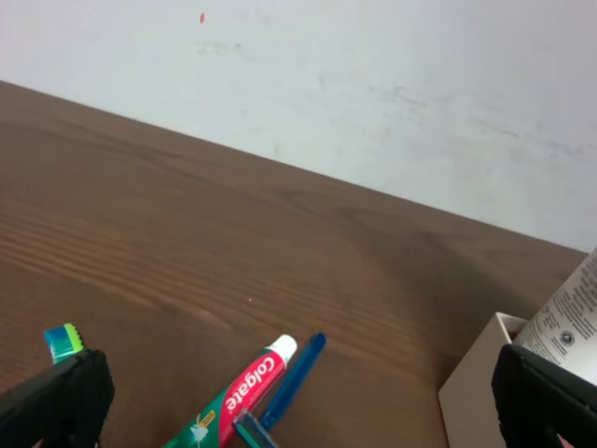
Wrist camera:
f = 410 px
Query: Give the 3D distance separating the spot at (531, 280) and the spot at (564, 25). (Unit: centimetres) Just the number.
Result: 31.7
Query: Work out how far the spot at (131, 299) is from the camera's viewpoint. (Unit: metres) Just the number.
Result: 0.321
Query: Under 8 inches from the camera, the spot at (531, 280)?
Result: no
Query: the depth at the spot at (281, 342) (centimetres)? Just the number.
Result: 29.6
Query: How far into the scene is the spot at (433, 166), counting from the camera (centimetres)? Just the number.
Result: 60.1
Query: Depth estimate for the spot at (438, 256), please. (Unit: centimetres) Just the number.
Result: 51.1
